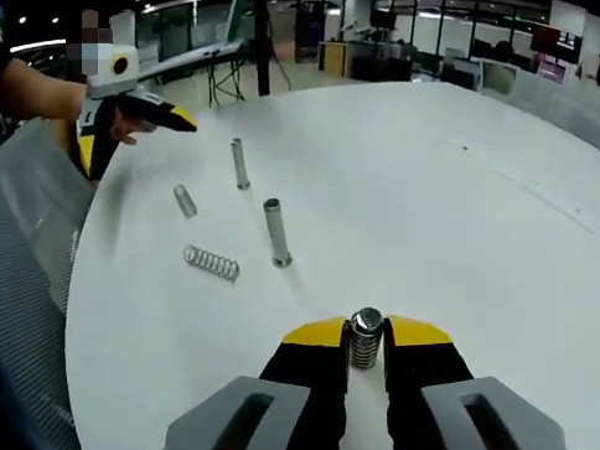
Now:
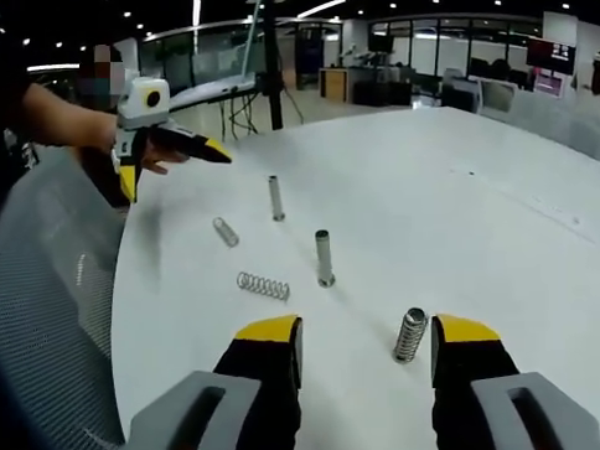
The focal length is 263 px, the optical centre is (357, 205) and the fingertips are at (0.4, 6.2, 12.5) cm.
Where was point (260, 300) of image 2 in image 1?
[207, 279]
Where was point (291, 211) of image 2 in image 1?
[259, 179]
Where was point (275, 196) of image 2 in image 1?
[240, 162]
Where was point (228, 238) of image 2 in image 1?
[187, 208]
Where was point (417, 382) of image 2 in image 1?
[373, 393]
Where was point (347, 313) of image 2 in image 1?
[300, 300]
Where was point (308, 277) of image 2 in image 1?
[262, 254]
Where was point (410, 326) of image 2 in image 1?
[359, 333]
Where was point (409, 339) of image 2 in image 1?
[361, 345]
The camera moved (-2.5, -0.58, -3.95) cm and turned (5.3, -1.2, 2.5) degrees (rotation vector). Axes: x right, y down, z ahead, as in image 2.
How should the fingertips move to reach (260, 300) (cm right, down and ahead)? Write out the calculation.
Match in image 1: (207, 279)
Lens distortion: too large to triangulate
Estimated depth ≈ 21.6 cm
Right of the camera ≈ -8.9 cm
Down from the camera ≈ 8.7 cm
From the fingertips = (right, down, depth) - fingertips = (-8.9, 8.7, 21.6) - (0.4, 6.2, 12.5) = (-9.3, 2.5, 9.1) cm
Would closing now pinch that exact spot? no
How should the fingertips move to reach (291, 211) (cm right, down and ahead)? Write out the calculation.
Match in image 1: (259, 179)
Lens distortion: too large to triangulate
Estimated depth ≈ 34.8 cm
Right of the camera ≈ -8.9 cm
Down from the camera ≈ 0.9 cm
From the fingertips = (right, down, depth) - fingertips = (-8.9, 0.9, 34.8) - (0.4, 6.2, 12.5) = (-9.3, -5.3, 22.3) cm
Would closing now pinch that exact spot? no
